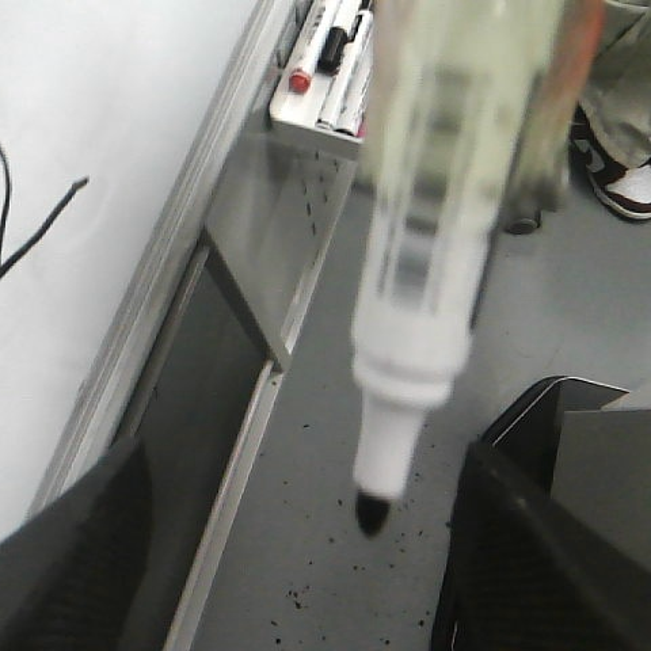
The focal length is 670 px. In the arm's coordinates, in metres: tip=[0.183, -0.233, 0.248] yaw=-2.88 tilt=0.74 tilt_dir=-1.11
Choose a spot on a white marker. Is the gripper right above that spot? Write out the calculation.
White marker: pixel (308, 50)
Going straight down, the gripper lands at: (397, 549)
Offset right in the image ~ -0.044 m
Offset up in the image ~ 0.338 m
Image right, in the arm's axes = (cos(yaw), sin(yaw)) = (cos(-2.88), sin(-2.88)) = (-0.966, -0.259)
Image up, in the arm's axes = (-sin(yaw), cos(yaw)) = (0.259, -0.966)
Move = offset right * image right + offset up * image up = -0.044 * (-0.966, -0.259) + 0.338 * (0.259, -0.966) = (0.130, -0.315) m
New position = tip + move = (0.183, -0.233) + (0.130, -0.315) = (0.313, -0.548) m
Length of the move = sqrt(0.130**2 + (-0.315)**2) = 0.341 m
Lined up (within 0.02 m)? 0.341 >= 0.02, so no
